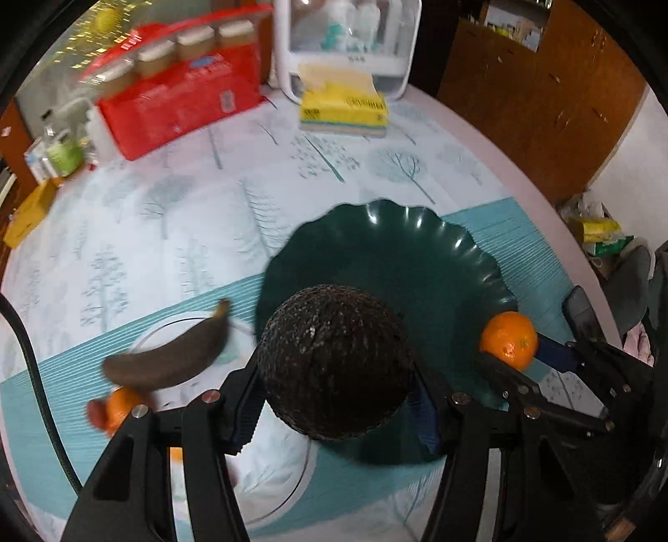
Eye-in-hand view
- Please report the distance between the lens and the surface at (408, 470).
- The depth is 16.3 cm.
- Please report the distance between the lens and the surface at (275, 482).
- The depth is 15.4 cm.
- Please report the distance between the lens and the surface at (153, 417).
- The depth is 6.2 cm.
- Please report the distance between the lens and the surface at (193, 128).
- The depth is 34.8 cm.
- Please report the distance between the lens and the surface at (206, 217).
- The depth is 26.4 cm.
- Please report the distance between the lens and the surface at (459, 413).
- The depth is 6.6 cm.
